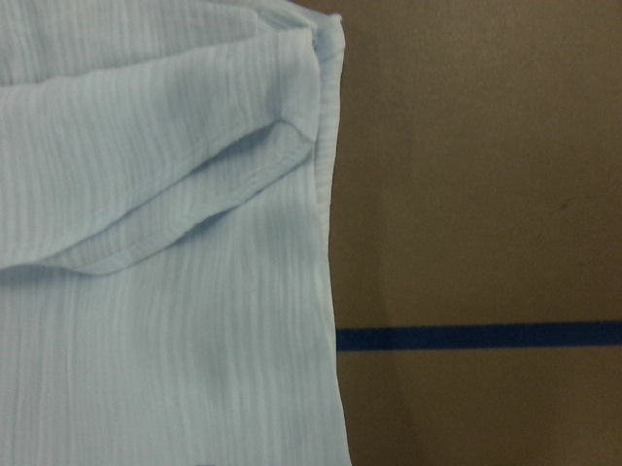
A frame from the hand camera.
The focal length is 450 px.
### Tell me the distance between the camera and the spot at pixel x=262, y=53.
19.9 cm

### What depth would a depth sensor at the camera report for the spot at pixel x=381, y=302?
19.2 cm

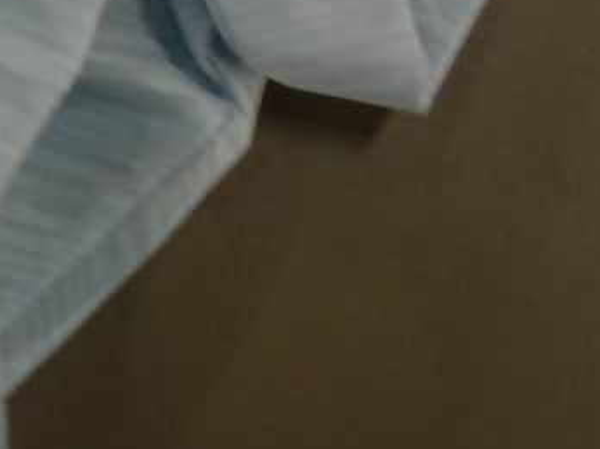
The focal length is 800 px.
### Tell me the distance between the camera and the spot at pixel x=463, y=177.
18.5 cm

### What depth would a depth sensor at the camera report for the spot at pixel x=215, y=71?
15.8 cm

